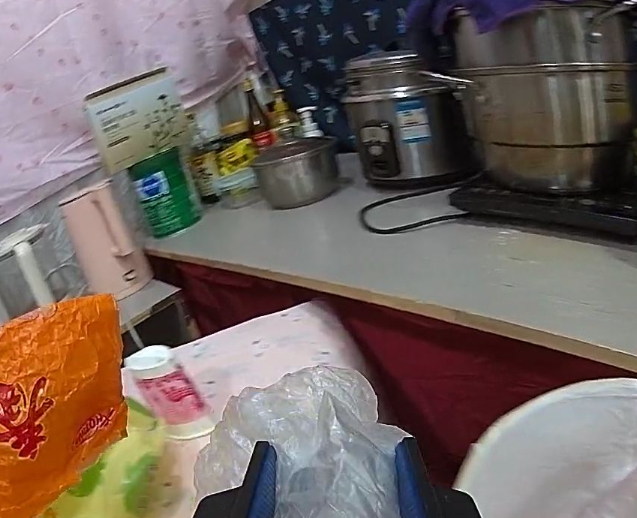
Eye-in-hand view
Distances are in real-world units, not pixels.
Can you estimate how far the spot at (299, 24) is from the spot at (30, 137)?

74.4 cm

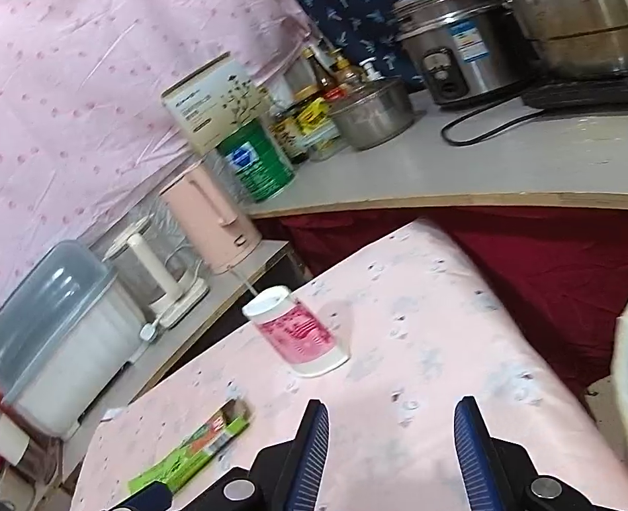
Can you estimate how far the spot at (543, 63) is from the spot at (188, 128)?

75.2 cm

